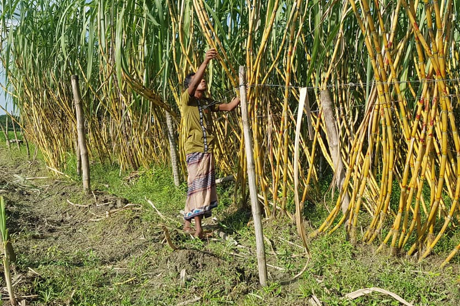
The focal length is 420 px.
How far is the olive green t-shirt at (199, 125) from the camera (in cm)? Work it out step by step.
Edges: (187, 89), (185, 153)
Physical size ≈ 37.8 cm
Apparent size = √((187 − 185)² + (153 − 89)²) = 64 px
Depth = focal length × physical size ÷ apparent size = 420 × 37.8 ÷ 64 = 248.1 cm
